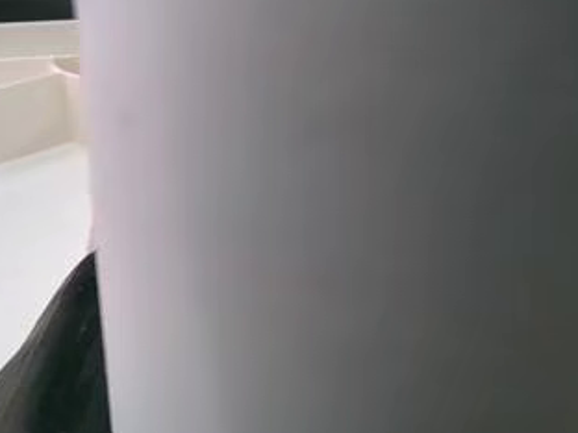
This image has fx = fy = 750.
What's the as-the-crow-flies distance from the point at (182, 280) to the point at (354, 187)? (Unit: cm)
1.6 cm.

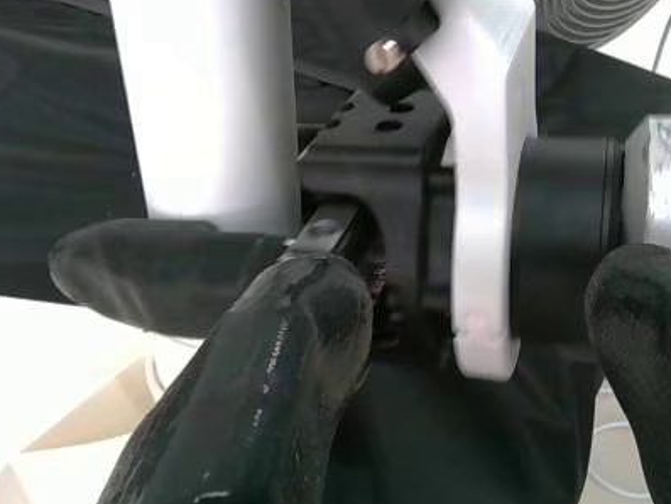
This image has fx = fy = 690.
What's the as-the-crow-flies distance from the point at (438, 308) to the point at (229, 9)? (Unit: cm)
7.2 cm.

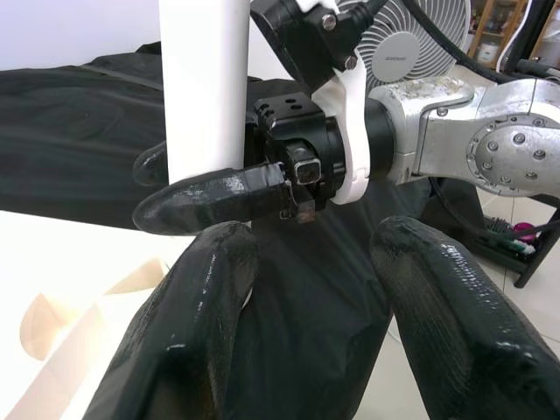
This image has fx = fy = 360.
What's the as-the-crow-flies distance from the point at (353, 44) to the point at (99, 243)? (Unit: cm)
19.4 cm.

